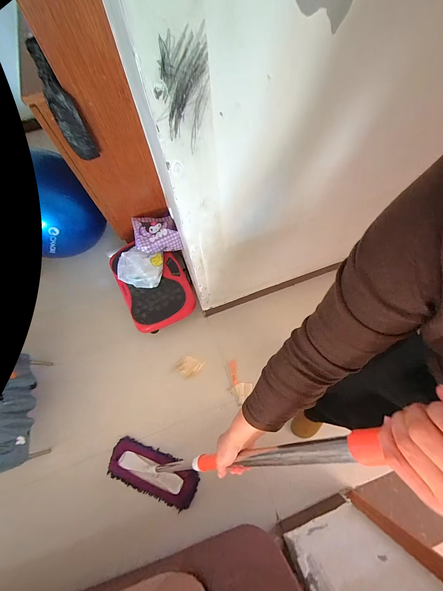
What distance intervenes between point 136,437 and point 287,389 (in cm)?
106.0

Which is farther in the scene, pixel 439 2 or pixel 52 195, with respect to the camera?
pixel 52 195

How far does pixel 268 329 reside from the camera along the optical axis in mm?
1315

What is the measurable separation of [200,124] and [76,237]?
1.208 meters

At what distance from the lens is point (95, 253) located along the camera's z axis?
1474 millimetres

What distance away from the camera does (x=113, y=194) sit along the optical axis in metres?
1.176

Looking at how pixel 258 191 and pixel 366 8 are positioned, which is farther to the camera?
pixel 258 191

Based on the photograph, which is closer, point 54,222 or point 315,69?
point 315,69

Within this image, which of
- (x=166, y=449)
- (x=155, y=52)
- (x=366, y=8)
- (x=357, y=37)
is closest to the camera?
(x=155, y=52)

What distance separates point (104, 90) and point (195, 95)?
0.662 meters

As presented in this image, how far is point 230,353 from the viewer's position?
1240 mm

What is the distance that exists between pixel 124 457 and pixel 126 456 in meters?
0.011

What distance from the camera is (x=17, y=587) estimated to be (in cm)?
129.7

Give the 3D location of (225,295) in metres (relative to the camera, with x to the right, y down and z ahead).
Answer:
(0.021, -0.002, 1.194)

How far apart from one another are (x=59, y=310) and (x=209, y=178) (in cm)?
130.5

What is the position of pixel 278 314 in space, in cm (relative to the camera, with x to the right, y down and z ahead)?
(32.2, 11.0, 135.2)

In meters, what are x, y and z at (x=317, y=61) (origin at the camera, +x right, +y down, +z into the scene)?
(0.185, -0.450, 0.460)

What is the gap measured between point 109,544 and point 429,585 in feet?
4.363

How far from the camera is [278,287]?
4.464ft

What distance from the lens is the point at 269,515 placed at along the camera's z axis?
0.990 metres

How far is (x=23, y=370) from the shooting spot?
1084 millimetres

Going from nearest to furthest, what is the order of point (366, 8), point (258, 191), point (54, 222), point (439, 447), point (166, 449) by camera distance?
point (439, 447) < point (366, 8) < point (258, 191) < point (166, 449) < point (54, 222)

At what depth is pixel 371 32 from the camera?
44.0cm
